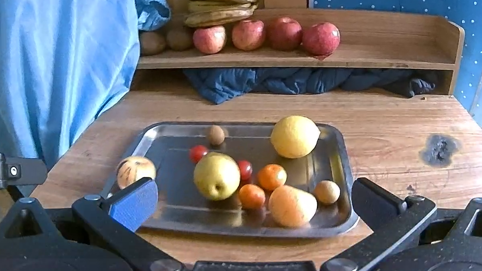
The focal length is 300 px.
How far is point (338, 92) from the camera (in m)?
0.552
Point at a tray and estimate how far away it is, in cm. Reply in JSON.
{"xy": [182, 210], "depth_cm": 34.3}
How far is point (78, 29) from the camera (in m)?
0.448
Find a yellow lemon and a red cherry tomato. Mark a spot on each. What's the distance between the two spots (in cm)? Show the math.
Yellow lemon: at (294, 136), depth: about 38.4 cm
Red cherry tomato: at (245, 167), depth: about 37.0 cm
Difference across the image: about 7.3 cm
Depth difference = 38.4 - 37.0 = 1.4 cm
Total distance = sqrt(difference across the image^2 + depth difference^2) = sqrt(7.3^2 + 1.4^2) = 7.4 cm
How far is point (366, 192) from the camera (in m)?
0.107
